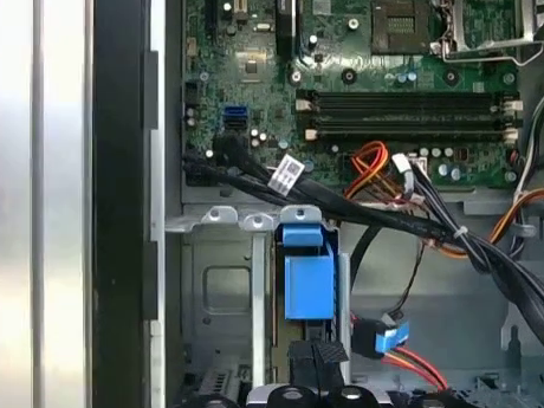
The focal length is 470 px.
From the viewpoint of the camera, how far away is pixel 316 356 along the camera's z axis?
0.516 ft

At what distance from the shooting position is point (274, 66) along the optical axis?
0.34 metres

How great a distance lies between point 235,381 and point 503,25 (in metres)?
0.32

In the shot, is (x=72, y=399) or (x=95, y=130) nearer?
(x=95, y=130)

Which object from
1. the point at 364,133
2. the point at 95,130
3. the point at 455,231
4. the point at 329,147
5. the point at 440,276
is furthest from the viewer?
the point at 440,276

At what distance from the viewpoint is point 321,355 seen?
0.16 metres

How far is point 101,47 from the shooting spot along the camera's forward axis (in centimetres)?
18.2

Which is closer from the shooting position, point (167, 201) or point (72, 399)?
point (167, 201)

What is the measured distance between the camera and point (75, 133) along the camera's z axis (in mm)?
361

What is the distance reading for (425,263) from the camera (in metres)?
0.36

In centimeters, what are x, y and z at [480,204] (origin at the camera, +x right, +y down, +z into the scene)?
(15.6, 0.0, 34.6)

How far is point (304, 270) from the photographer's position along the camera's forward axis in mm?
201

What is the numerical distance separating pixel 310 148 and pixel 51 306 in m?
0.23

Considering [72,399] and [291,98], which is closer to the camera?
[291,98]

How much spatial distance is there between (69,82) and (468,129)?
0.988ft

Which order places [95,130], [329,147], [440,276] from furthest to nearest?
[440,276] > [329,147] > [95,130]

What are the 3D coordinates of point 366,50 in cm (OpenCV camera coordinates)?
(6.9, -11.3, 33.8)

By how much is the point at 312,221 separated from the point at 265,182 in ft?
0.27

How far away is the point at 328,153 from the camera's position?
13.32 inches

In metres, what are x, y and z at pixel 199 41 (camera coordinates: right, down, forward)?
(-0.053, -0.119, 0.339)

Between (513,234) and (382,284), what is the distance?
100mm

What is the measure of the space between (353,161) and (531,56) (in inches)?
5.85

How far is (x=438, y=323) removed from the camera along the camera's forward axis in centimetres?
36.0
